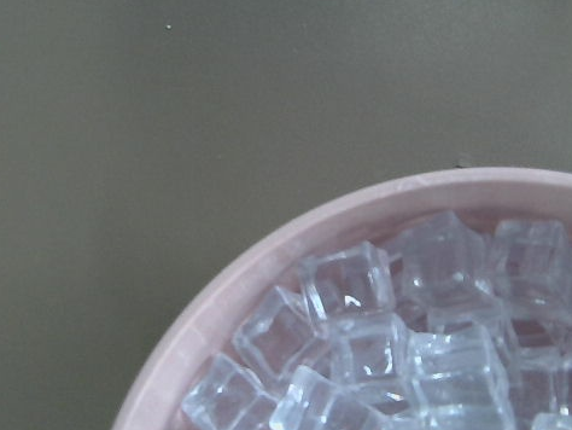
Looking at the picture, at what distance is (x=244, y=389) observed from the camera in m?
0.172

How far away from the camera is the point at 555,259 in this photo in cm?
16.3

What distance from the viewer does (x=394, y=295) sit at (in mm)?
172

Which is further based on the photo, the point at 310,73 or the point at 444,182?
the point at 310,73

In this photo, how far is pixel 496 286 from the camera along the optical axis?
0.547ft

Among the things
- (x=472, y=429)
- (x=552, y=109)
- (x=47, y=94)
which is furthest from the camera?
(x=47, y=94)

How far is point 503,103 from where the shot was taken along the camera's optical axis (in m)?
0.232

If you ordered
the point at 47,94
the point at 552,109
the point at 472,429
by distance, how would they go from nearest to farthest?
the point at 472,429
the point at 552,109
the point at 47,94

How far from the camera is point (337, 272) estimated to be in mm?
172

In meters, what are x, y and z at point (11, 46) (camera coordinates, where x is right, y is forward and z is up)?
(-0.126, 0.255, 0.077)

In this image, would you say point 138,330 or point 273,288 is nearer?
point 273,288

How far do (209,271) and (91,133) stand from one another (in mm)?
81

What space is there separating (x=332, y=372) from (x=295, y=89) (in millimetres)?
124

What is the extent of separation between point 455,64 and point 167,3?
13.1 cm

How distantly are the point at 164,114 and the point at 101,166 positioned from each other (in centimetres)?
3.6

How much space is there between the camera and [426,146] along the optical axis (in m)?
0.234

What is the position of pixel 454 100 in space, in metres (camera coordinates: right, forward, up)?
(0.072, 0.234, 0.049)

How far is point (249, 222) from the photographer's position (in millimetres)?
240

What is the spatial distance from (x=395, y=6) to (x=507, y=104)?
6.4cm

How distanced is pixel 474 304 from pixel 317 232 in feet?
0.172

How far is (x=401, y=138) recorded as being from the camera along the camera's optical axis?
23.5cm

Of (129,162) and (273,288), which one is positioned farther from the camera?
(129,162)

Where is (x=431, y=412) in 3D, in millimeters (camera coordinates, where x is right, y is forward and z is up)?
(42, 163, -57)
